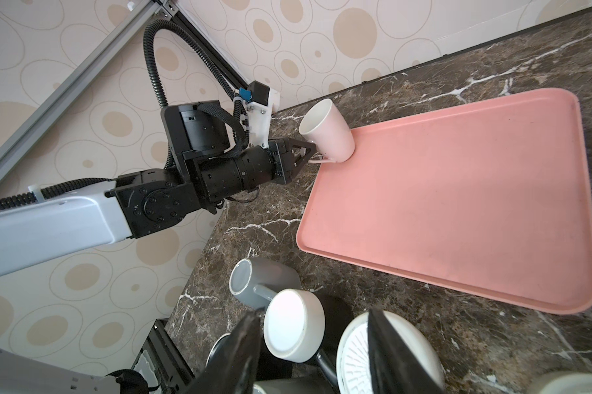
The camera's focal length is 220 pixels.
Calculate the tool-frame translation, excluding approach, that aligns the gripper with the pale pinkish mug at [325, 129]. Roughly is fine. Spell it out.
Right three centimetres; up one centimetre
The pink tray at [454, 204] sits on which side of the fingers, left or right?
Right
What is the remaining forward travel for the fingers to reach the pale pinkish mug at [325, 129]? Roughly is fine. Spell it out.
Thirty-four centimetres
